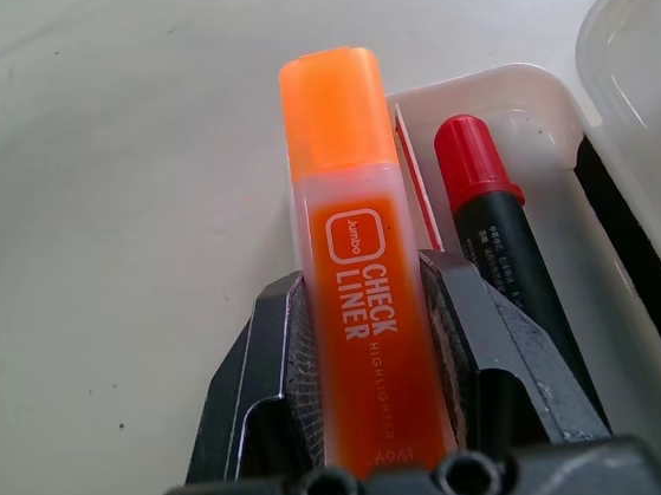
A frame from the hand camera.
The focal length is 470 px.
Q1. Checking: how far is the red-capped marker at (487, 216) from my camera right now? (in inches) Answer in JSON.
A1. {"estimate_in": 4.9}

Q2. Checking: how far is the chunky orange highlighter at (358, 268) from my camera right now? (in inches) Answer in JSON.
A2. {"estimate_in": 3.7}

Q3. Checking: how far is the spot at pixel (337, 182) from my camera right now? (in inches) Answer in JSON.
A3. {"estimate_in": 4.0}

